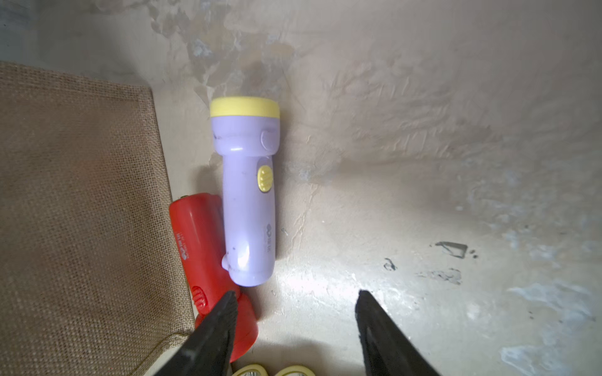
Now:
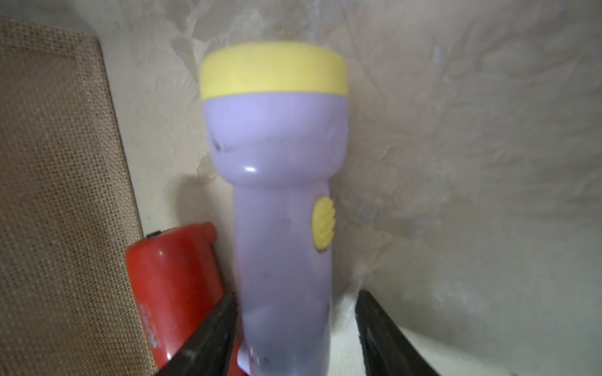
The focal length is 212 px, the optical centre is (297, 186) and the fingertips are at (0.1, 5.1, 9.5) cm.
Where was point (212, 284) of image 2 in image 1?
[218, 228]
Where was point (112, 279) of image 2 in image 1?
[153, 241]
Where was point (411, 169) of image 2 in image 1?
[321, 146]
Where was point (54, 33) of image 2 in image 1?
[128, 88]
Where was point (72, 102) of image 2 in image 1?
[135, 126]
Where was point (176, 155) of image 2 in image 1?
[196, 154]
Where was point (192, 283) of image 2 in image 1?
[206, 224]
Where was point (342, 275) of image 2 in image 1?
[295, 214]
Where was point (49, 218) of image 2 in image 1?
[122, 195]
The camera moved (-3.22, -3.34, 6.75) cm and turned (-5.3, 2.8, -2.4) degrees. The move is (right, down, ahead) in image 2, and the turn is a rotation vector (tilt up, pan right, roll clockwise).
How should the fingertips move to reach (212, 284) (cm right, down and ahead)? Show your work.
Same point in image 1: (218, 228)
Lens distortion: small
Corrected for the turn = (218, 228) rotated by (5.3, -2.8, 2.4) degrees = (206, 205)
Shift in y = 205 − 284 = -79 px
Pixels from centre = 205 − 186 = 19 px
Depth = (focal length × move down − pixels from centre × move ahead) ÷ shift = (212 × (-3.34) − 19 × 6.75) ÷ (-79) = (-708.08 − 128.25) ÷ (-79) = -836.33 ÷ (-79) = 10.6 cm
Right of the camera ≈ -4.3 cm
Down from the camera ≈ 4.6 cm
From the fingertips = (right, down, depth) − fingertips = (-4.3, 4.6, 10.6) − (0.1, 5.1, 9.5) = (-4.4, -0.5, 1.1) cm
Between the fingers? maybe
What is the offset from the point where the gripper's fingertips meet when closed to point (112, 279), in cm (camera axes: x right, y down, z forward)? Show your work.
Same point in image 1: (153, 241)
Lens distortion: small
Corrected for the turn = (153, 241) rotated by (5.3, -2.8, 2.4) degrees = (138, 216)
Shift in y = 216 − 279 = -63 px
Pixels from centre = 216 − 186 = 30 px
Depth = (focal length × move down − pixels from centre × move ahead) ÷ shift = (212 × (-3.34) − 30 × 6.75) ÷ (-63) = (-708.08 − 202.5) ÷ (-63) = -910.58 ÷ (-63) = 14.5 cm
Right of the camera ≈ -12.8 cm
Down from the camera ≈ 5.9 cm
From the fingertips = (right, down, depth) − fingertips = (-12.8, 5.9, 14.5) − (0.1, 5.1, 9.5) = (-12.9, 0.8, 5.0) cm
Between the fingers? no
